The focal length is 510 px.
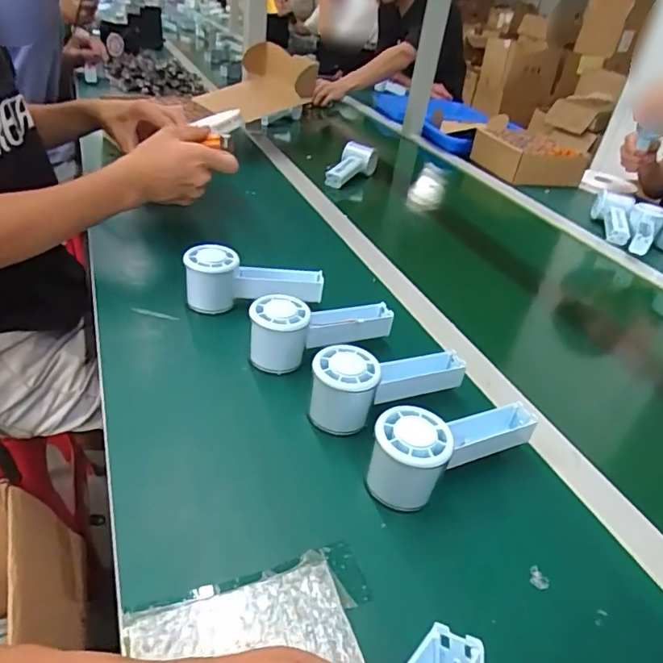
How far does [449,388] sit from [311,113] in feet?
4.29

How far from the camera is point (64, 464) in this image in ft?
3.90

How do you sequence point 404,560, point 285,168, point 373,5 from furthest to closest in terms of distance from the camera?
point 373,5, point 285,168, point 404,560

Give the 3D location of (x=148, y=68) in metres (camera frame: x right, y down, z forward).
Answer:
(-0.490, -0.704, 1.362)

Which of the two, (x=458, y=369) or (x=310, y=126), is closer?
(x=458, y=369)

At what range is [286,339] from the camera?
1.550ft

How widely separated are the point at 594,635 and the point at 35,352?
70.1cm

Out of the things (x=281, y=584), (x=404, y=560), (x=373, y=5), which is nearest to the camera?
(x=281, y=584)

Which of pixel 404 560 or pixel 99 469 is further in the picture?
pixel 99 469

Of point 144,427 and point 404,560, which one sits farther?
point 144,427

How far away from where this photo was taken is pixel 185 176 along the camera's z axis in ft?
1.96

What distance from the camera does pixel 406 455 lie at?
1.164ft

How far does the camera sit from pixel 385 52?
1566 mm

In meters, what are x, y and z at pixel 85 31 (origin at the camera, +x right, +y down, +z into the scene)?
(-0.887, -1.082, 1.833)

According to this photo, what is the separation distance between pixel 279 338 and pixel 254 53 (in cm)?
88.7

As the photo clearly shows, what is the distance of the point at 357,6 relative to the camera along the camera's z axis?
2267 mm

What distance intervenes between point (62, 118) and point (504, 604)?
2.872 feet

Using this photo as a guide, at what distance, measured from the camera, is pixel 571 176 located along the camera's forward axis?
3.777 feet

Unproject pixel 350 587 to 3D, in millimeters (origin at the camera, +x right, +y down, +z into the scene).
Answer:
(12, 166, 328)

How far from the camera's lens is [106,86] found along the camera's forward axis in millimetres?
1390

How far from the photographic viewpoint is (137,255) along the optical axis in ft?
2.15

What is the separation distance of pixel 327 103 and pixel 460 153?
522 millimetres

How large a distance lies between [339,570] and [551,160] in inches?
42.27
